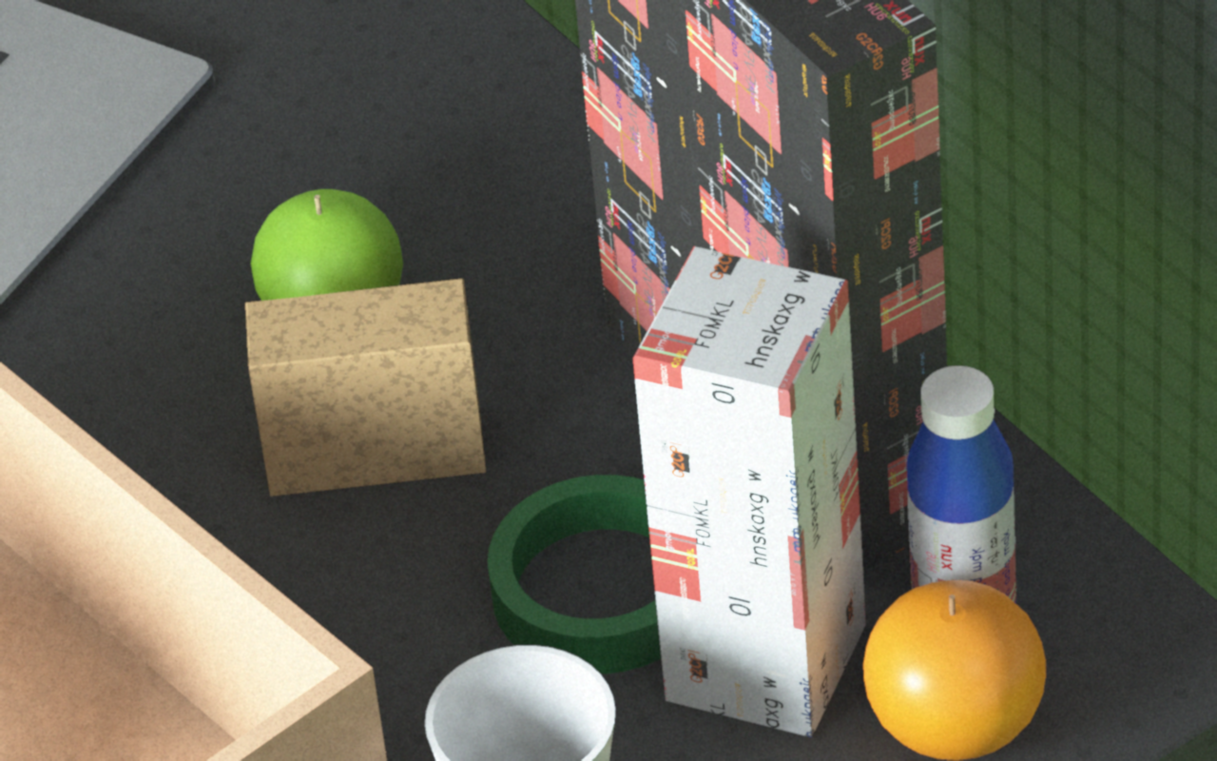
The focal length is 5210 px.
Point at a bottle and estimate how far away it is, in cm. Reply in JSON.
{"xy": [960, 486], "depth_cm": 218.2}
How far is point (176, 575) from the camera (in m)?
2.198
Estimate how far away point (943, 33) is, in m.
2.486
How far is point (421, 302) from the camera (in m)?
2.314
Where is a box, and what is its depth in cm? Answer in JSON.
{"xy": [782, 183], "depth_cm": 216.7}
